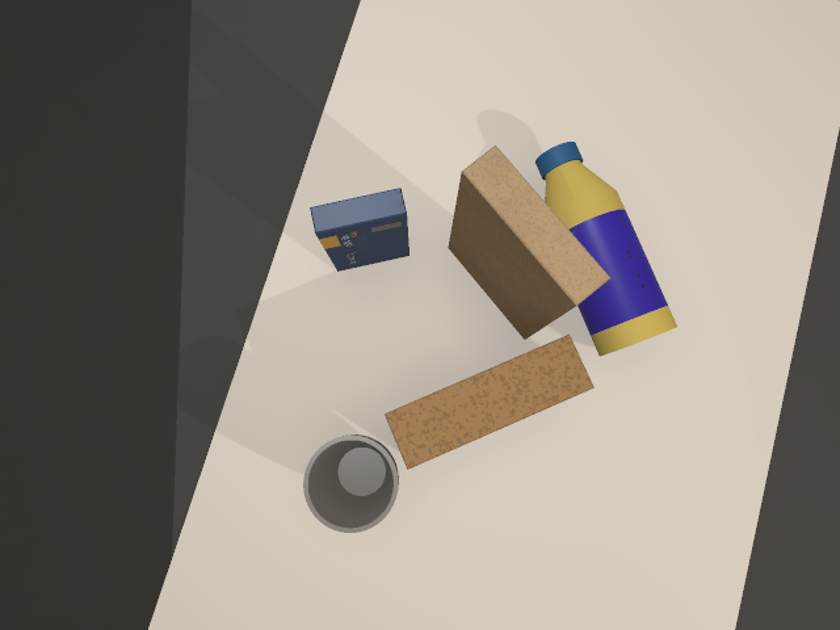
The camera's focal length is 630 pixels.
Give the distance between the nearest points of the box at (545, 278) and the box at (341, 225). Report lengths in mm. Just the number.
28
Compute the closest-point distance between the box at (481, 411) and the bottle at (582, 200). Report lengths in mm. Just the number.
28
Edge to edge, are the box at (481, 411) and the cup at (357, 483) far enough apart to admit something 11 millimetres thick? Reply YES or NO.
NO
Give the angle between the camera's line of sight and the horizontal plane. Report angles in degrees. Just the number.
82
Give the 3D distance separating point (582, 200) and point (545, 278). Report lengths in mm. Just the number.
119
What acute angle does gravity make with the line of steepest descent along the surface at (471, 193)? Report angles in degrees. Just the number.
1
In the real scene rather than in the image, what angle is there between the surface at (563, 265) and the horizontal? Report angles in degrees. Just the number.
0
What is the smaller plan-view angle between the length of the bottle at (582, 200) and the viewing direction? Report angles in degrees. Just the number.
21
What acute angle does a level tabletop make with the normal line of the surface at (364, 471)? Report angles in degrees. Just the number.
90
